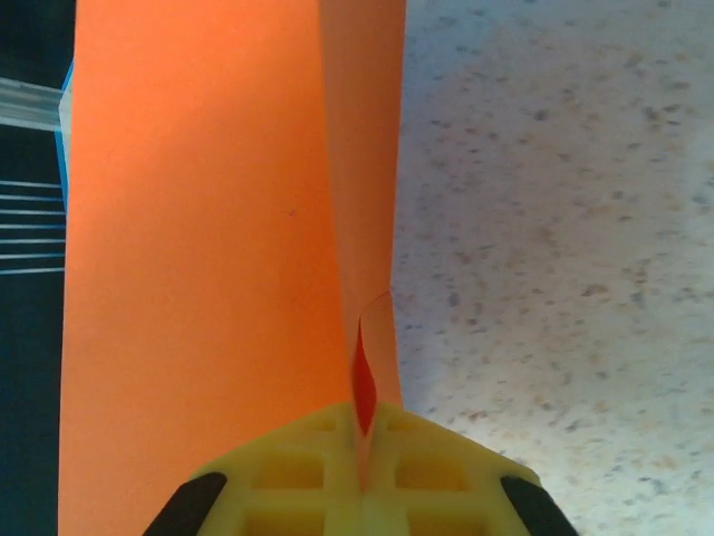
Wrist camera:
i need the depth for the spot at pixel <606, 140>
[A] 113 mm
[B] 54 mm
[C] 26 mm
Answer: [A]
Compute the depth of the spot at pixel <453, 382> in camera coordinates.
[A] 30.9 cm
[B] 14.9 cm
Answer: [B]
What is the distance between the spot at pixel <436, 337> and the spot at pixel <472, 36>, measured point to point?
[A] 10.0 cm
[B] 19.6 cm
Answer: [A]
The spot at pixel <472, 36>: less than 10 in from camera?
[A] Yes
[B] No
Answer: [A]
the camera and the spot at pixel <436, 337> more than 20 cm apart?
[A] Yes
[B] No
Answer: [B]
